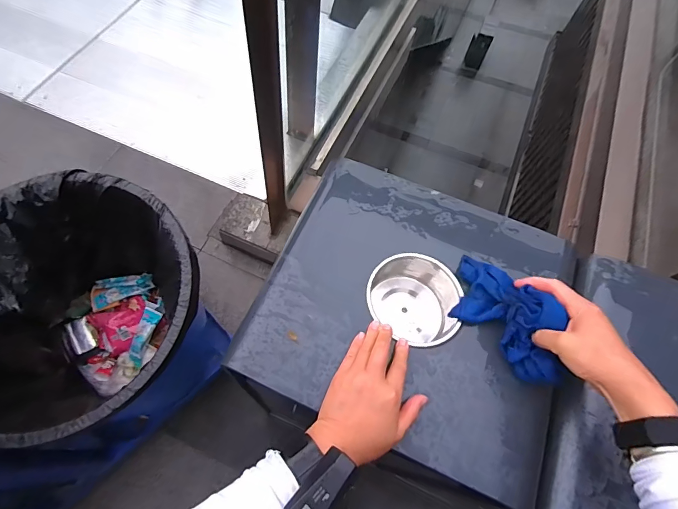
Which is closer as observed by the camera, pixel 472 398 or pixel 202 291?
pixel 472 398

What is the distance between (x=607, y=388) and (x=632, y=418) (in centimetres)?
2.9

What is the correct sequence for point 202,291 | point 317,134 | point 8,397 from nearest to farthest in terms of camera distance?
point 8,397
point 202,291
point 317,134

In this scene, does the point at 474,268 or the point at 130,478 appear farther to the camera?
the point at 130,478

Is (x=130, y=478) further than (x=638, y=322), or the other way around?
(x=130, y=478)

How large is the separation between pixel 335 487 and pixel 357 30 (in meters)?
2.173

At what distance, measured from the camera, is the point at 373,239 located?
54.3cm

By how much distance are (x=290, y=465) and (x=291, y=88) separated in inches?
54.81

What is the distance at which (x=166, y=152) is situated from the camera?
1631 millimetres

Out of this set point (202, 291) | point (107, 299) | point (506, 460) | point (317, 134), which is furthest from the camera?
point (317, 134)

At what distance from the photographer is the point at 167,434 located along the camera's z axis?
3.899 ft

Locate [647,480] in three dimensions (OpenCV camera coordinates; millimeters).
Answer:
(250, 185, 336)

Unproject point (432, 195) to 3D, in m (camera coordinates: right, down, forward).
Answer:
(0.136, -0.087, 0.585)

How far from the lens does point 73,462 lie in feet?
3.006

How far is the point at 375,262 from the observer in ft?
1.732

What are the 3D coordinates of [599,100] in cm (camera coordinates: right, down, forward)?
(131.0, -78.1, 206.9)

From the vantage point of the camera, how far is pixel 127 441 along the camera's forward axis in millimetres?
1044

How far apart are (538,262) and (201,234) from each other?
124.5cm

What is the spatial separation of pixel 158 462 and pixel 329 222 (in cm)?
110.2

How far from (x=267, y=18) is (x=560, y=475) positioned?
0.875 meters

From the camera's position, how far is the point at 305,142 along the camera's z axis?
1.587 meters

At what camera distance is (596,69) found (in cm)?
223.8

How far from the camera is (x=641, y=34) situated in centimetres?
216.0
